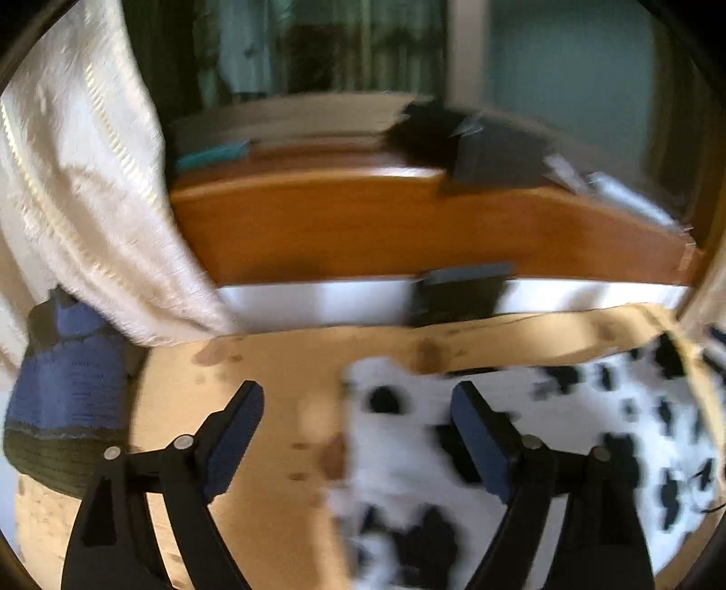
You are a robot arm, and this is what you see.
**Question:** For the surface at (336,121) and the surface at (439,146), how much farther from the camera is the first?
**Answer:** 2.5 in

**Question:** Calculate the distance from the surface at (237,139) to the surface at (262,513).
**Answer:** 13.9 in

**Question:** Estimate, in the real 3D scene, the distance from the surface at (439,146) to the surface at (208,428).
**Answer:** 9.0 in

**Question:** What's the distance to the surface at (562,197) from the camera position?
**Answer:** 8.3 in

**Question:** Is the surface at (262,513) or the surface at (237,139) the nearer one?
**Answer:** the surface at (262,513)

**Question:** depth from camera for the surface at (208,428)
**Answer:** 3.0 in

**Question:** What's the distance to the surface at (143,305) from the camera position?
**Answer:** 7.8 in

